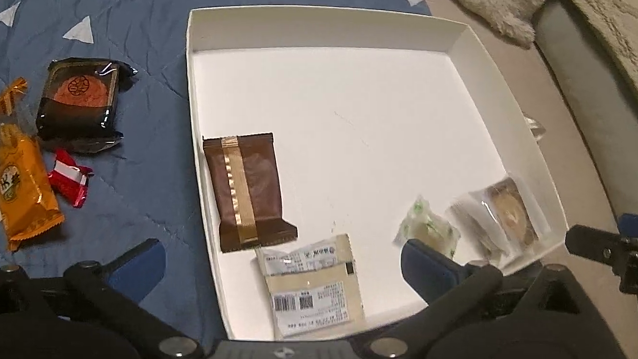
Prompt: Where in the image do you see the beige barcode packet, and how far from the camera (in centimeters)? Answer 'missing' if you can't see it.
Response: column 313, row 284, 24 centimeters

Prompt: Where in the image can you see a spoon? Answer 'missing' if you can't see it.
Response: missing

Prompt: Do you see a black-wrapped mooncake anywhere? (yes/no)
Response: yes

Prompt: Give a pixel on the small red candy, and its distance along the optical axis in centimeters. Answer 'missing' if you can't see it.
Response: column 69, row 176, 24 centimeters

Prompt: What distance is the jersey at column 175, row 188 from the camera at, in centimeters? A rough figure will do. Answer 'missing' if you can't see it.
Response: missing

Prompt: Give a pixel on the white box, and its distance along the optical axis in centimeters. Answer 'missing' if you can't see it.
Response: column 466, row 35, 37 centimeters

